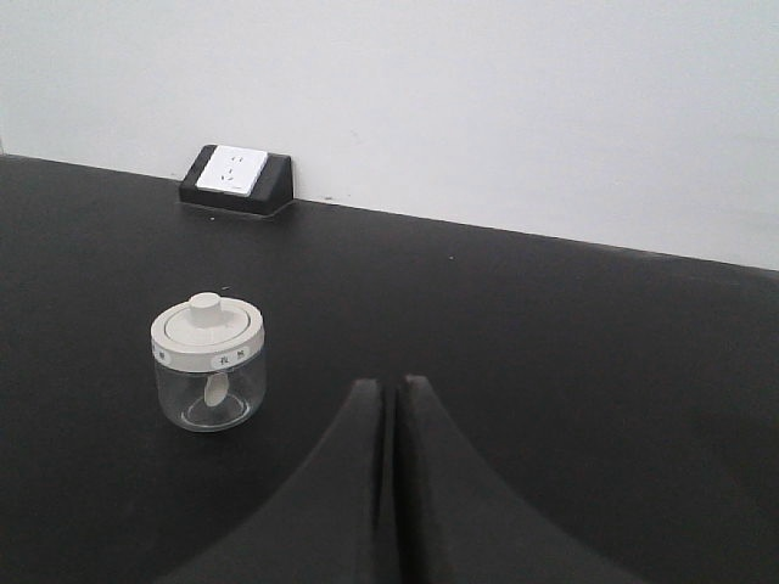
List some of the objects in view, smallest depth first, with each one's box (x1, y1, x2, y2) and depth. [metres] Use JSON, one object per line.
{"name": "clear jar with white lid", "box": [151, 292, 267, 432], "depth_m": 0.411}
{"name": "black and white power outlet", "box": [179, 145, 293, 215], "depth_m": 0.882}

